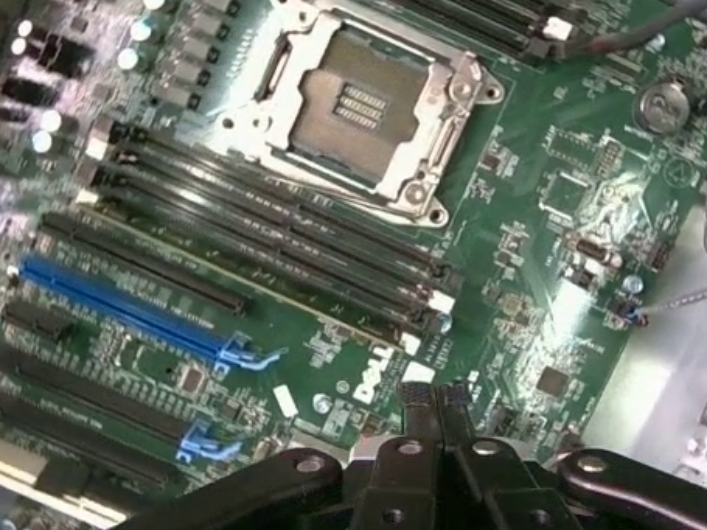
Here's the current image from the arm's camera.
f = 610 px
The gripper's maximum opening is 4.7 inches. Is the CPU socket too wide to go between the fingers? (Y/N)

N

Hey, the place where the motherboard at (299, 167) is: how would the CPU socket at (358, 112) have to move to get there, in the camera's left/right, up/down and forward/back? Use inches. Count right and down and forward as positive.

(-1.0, 0.9, 0.1)

